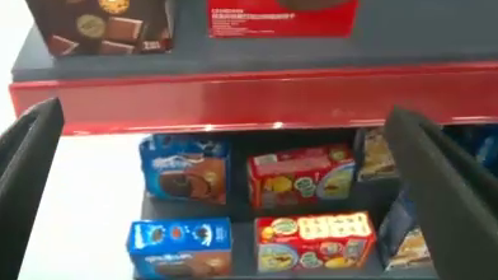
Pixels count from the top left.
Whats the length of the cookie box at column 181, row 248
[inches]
I make the cookie box at column 181, row 248 about 4.9 in.
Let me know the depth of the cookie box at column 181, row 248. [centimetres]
Estimated at 51.4 cm.
